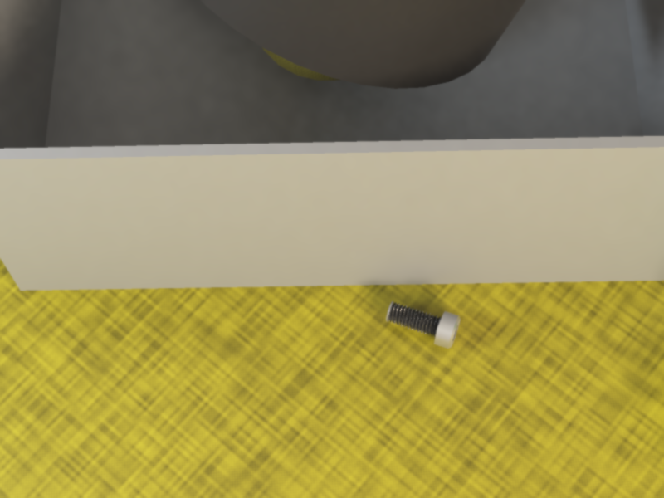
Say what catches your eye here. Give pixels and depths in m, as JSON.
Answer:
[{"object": "bolt", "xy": [426, 323], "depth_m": 0.556}]

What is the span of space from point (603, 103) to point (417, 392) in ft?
0.575

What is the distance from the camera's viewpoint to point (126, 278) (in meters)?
0.571

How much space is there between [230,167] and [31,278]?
0.461ft

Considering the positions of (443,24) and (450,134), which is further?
(450,134)

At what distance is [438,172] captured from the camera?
484 mm

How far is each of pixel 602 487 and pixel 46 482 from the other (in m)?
0.239

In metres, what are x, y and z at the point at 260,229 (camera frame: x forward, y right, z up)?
(0.527, -0.030, 0.008)

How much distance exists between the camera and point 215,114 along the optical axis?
61.8 cm

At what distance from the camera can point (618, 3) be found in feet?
2.099

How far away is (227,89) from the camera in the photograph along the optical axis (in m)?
0.624

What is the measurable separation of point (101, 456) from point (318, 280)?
12.4cm

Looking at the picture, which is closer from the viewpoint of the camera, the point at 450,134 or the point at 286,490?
the point at 286,490

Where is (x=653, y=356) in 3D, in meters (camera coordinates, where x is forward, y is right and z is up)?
(0.558, 0.143, -0.048)

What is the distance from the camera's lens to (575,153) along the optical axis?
1.546 feet

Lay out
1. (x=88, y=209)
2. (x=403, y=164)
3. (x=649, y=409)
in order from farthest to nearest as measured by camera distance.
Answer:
(x=649, y=409) → (x=88, y=209) → (x=403, y=164)

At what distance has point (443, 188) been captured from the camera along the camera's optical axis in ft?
1.627

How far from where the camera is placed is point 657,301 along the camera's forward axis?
0.570 metres
